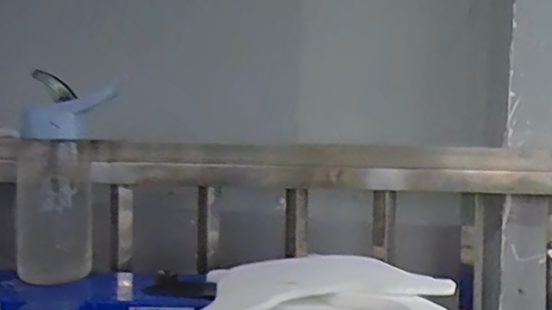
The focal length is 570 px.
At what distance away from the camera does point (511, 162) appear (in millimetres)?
645

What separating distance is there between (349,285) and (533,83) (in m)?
0.360

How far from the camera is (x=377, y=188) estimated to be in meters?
0.643

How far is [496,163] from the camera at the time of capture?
25.39 inches

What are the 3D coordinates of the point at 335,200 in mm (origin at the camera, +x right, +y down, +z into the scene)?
(81, 62, 770)

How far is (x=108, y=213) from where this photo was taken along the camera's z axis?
2.108 feet

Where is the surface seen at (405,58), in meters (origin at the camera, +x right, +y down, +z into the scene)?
(0.185, -0.137, 0.811)

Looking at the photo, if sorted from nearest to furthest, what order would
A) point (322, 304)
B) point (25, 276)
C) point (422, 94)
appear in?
point (322, 304) → point (25, 276) → point (422, 94)

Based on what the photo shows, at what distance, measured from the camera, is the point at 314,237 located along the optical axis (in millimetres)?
747

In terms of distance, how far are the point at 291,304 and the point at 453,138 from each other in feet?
1.281

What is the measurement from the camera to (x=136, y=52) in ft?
2.132

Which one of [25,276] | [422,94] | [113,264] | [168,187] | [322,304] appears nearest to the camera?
[322,304]

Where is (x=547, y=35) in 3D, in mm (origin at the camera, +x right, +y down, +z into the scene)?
(329, -144, 692)

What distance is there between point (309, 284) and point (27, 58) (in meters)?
0.361

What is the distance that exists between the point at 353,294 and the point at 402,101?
38.1cm

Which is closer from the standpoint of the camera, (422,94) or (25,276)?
(25,276)

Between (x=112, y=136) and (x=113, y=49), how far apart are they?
9.9 centimetres

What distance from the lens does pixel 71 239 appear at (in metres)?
0.587

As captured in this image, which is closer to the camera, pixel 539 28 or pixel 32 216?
pixel 32 216

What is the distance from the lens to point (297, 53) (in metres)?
0.802

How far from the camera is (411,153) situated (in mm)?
791

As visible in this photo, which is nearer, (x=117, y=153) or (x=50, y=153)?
(x=50, y=153)

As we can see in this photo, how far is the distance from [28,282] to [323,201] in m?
0.364
